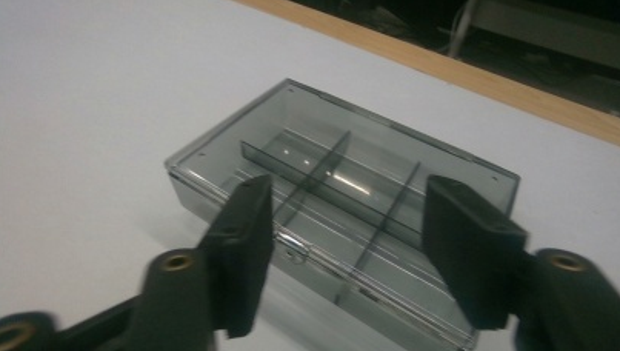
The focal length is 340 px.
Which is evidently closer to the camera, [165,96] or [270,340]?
[270,340]

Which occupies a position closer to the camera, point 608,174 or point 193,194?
point 193,194

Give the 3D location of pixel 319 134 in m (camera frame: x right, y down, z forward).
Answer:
(0.008, -0.033, 0.276)

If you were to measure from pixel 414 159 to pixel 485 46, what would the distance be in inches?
75.43

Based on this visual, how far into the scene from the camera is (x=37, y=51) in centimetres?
36.3

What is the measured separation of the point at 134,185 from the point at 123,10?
0.324m

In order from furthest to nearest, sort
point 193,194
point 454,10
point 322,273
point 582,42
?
1. point 454,10
2. point 582,42
3. point 193,194
4. point 322,273

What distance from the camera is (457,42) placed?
1560mm

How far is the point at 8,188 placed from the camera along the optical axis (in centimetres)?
23.8

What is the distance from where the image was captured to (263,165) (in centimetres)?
24.9

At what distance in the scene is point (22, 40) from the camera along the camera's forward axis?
376 millimetres

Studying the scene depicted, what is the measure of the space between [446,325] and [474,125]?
230mm

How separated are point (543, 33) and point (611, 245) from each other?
4.861 feet

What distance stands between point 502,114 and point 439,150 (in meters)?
0.156

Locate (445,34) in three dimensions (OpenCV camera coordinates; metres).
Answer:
(0.714, -0.742, 1.755)

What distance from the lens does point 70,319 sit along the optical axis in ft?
0.595

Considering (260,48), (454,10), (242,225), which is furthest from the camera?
(454,10)

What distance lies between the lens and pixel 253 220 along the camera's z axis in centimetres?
8.0

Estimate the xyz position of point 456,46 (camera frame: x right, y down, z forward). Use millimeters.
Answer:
(695, -610, 1582)

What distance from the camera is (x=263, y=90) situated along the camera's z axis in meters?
0.340

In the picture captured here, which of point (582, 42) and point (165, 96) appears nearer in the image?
point (165, 96)

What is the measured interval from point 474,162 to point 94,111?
0.316 meters

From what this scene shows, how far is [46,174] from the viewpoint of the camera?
0.817ft
